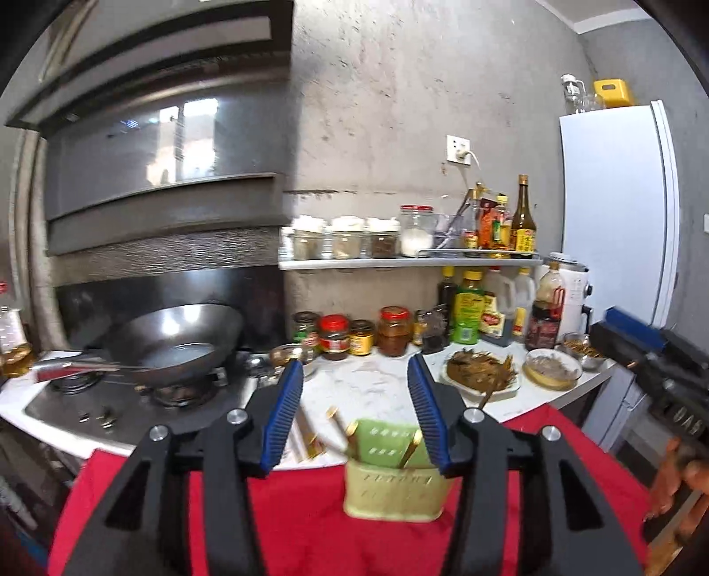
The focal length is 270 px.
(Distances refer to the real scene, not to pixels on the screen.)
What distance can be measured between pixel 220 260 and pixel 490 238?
0.78 meters

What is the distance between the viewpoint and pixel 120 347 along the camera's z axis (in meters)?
0.46

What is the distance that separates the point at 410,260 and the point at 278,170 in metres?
0.40

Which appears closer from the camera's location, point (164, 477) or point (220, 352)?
point (164, 477)

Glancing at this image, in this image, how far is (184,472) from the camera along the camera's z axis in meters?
0.06

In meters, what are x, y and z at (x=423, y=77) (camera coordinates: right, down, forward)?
(0.220, -0.693, 0.629)

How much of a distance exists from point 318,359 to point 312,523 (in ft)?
1.63

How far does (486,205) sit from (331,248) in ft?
1.63

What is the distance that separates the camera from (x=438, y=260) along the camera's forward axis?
26.09 inches

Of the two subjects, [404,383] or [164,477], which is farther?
[404,383]

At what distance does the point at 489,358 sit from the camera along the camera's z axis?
0.68 meters

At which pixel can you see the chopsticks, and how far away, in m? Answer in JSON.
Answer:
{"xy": [306, 437], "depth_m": 0.460}

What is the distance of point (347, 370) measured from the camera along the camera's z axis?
70.3 centimetres

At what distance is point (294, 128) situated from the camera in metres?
0.62

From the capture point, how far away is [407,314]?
758 millimetres

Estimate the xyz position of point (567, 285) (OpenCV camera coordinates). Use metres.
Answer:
(0.697, -0.042, 0.691)

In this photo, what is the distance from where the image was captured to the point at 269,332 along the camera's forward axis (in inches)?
30.00

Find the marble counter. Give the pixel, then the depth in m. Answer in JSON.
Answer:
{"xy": [368, 390], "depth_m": 0.618}

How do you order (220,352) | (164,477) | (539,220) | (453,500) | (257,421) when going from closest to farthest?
(164,477) → (257,421) → (453,500) → (220,352) → (539,220)
